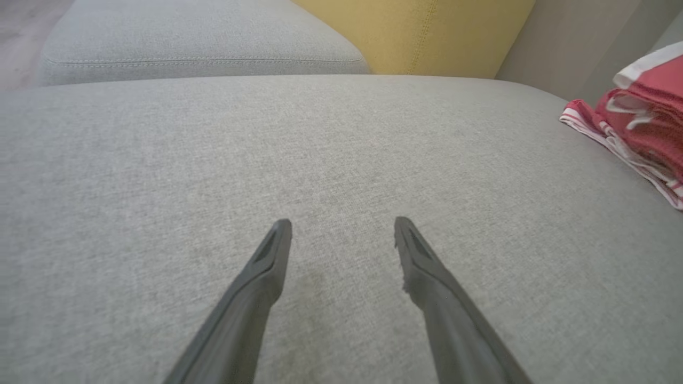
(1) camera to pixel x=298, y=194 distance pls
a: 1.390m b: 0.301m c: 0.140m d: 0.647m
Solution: c
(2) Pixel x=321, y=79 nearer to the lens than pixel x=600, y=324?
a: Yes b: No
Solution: b
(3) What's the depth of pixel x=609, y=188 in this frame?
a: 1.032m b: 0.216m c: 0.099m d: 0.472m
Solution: b
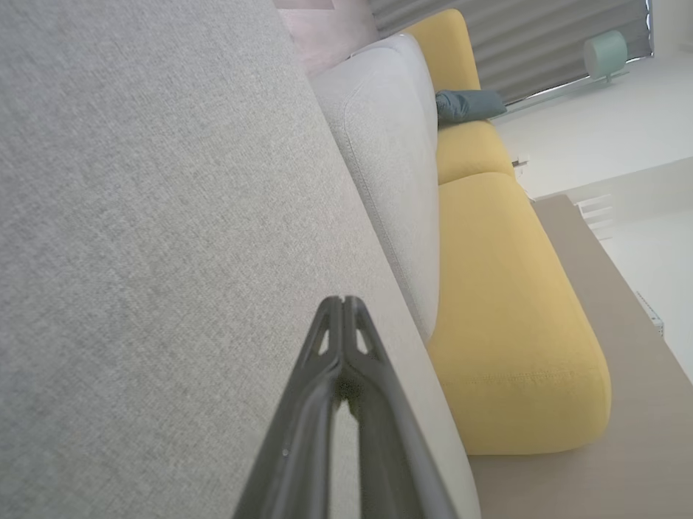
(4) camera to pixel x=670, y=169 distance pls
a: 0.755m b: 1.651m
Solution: b
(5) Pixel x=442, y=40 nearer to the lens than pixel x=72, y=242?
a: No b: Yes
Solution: a
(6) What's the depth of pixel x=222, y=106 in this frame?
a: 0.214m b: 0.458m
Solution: a
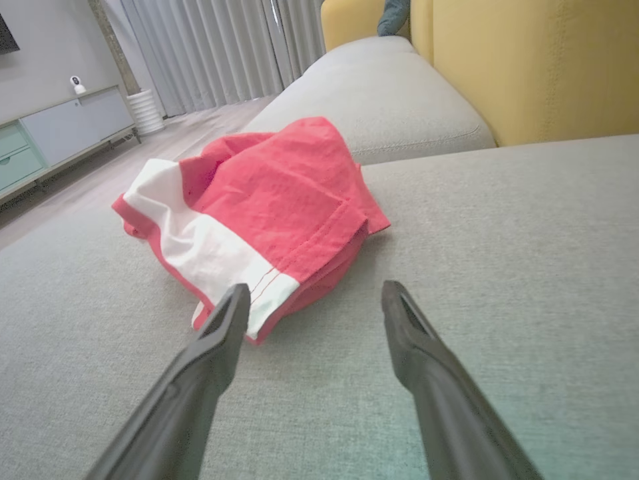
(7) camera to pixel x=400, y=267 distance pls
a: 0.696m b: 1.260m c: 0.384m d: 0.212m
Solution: d
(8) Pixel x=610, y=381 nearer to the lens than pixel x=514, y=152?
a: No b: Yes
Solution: b
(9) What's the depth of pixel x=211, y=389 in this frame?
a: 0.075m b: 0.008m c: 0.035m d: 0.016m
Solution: a
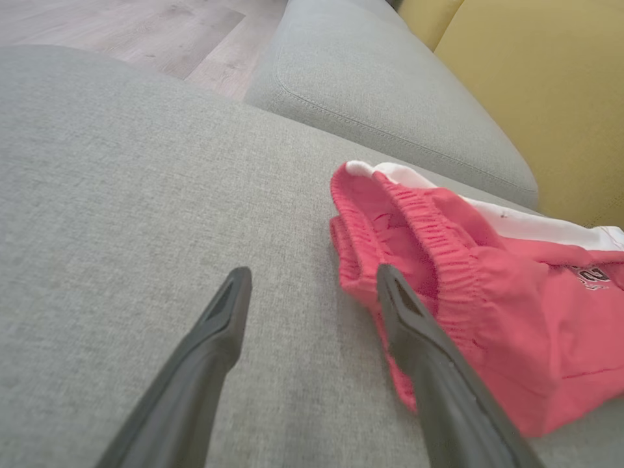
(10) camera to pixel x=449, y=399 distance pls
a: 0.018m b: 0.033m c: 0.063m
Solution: c
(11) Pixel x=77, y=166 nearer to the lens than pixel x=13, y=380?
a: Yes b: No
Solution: b
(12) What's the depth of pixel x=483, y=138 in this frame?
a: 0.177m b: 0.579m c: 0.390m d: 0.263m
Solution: b
